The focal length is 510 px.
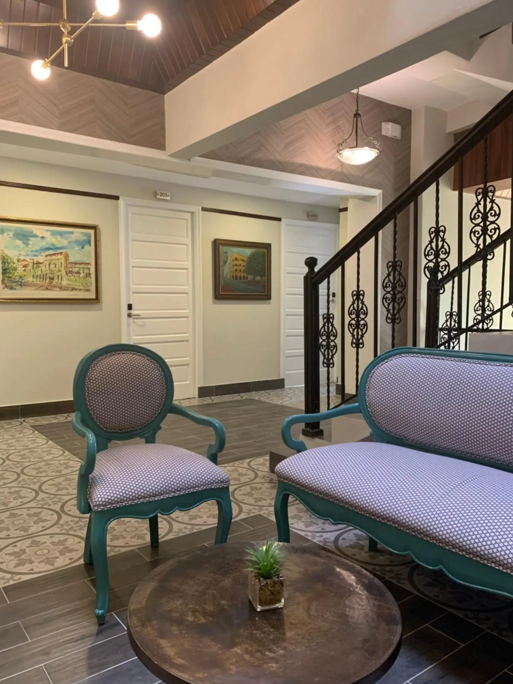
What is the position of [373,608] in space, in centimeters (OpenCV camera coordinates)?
(30, 68, 130)

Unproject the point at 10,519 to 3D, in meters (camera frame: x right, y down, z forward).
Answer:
(-1.37, 0.99, 2.82)

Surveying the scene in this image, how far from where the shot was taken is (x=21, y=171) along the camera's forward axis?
519 centimetres

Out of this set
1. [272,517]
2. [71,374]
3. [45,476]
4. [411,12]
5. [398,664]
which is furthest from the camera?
[71,374]

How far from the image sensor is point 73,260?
18.2ft

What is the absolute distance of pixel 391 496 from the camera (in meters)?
1.79

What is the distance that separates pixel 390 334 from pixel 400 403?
370cm

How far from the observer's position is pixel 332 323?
11.8 ft

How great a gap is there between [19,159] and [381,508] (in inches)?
198

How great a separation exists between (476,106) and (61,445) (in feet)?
17.4

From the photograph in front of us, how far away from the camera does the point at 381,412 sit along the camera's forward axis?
2.45 metres

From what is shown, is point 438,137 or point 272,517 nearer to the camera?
point 272,517

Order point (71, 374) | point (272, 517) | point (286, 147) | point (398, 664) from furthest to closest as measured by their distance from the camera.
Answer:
point (71, 374) > point (286, 147) > point (272, 517) > point (398, 664)

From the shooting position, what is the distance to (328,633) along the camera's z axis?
1.19m

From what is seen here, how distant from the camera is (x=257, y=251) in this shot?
6.92m

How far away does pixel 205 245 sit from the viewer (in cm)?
649

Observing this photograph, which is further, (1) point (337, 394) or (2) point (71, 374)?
(1) point (337, 394)

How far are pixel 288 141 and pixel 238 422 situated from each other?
2.79 metres

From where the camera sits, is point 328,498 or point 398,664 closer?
point 398,664

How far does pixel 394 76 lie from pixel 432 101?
933 mm

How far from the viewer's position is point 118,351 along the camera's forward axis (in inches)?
98.2

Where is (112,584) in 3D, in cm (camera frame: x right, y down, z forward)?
(-61, 103, 214)

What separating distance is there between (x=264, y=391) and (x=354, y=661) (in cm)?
597
